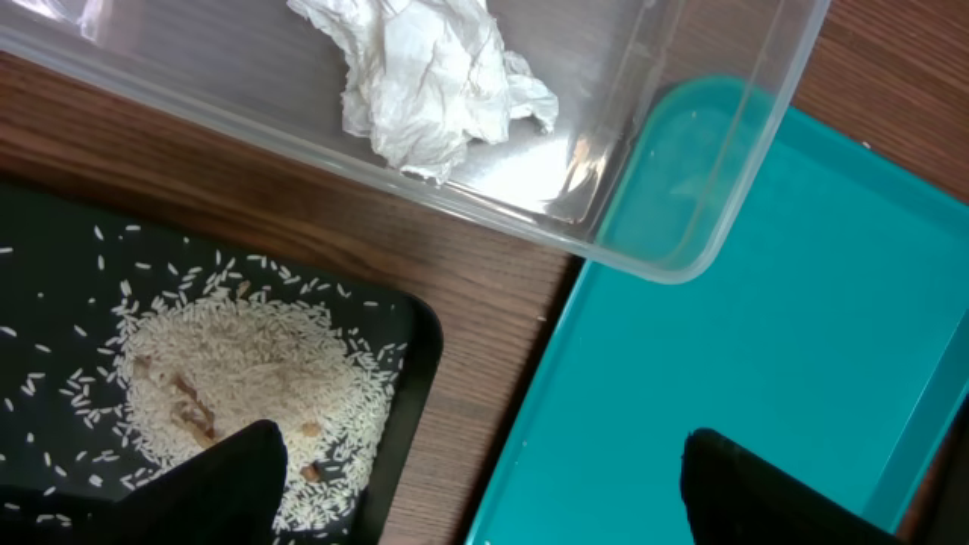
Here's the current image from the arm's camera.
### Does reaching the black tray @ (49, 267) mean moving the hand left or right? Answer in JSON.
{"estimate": "left"}

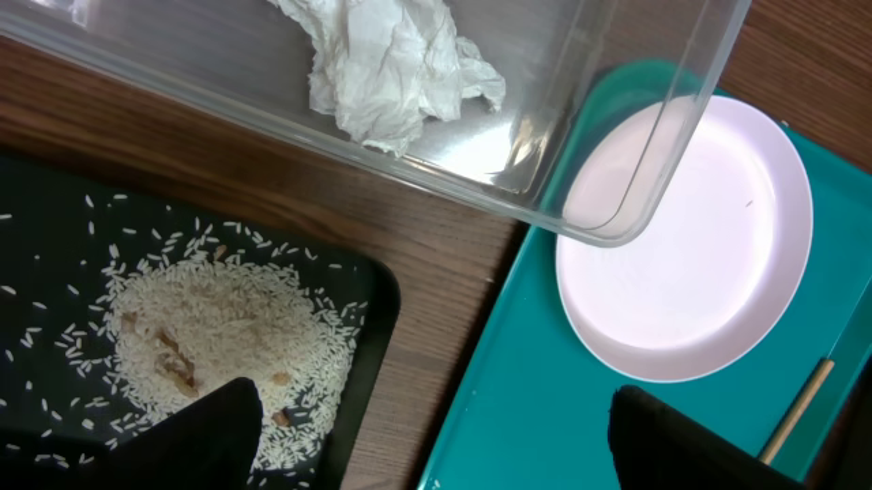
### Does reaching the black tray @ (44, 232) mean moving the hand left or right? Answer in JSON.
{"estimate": "left"}

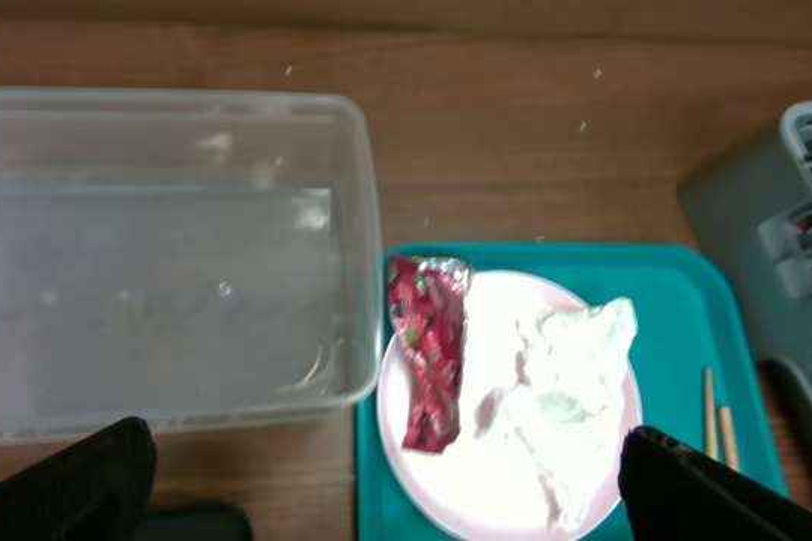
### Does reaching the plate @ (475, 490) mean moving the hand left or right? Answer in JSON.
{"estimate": "right"}

